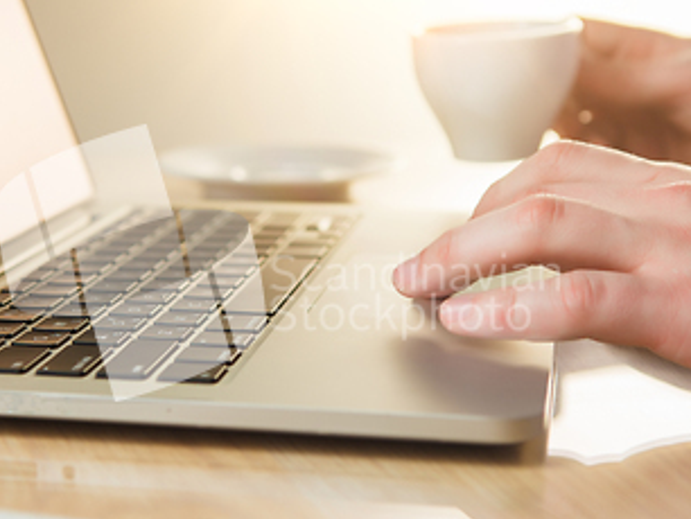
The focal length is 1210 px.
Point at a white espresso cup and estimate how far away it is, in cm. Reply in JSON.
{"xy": [497, 82], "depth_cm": 60.4}
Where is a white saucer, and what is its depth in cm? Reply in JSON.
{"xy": [276, 170], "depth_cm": 72.5}
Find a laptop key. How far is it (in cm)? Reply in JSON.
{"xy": [269, 287], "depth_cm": 44.6}
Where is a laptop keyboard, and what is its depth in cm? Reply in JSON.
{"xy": [138, 301], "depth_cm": 43.1}
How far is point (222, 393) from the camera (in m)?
0.35
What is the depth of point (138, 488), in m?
0.34
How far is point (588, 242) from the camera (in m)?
0.39
